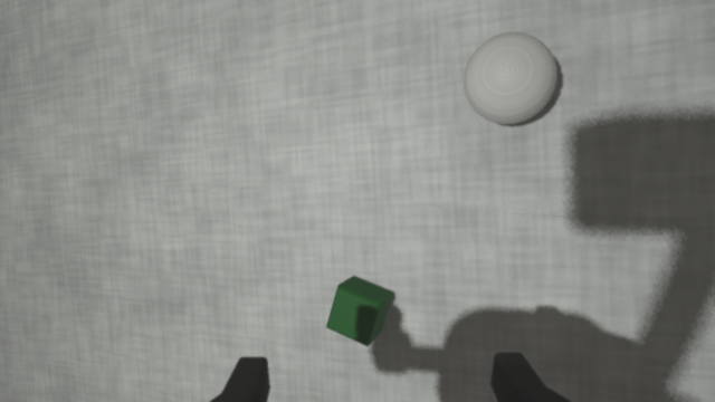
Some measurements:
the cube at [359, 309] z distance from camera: 24.2 cm
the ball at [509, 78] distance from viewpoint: 19.2 cm
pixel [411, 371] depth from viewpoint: 26.1 cm
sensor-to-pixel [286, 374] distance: 29.3 cm
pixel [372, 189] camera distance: 26.4 cm
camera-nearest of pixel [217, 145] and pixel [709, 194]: pixel [709, 194]
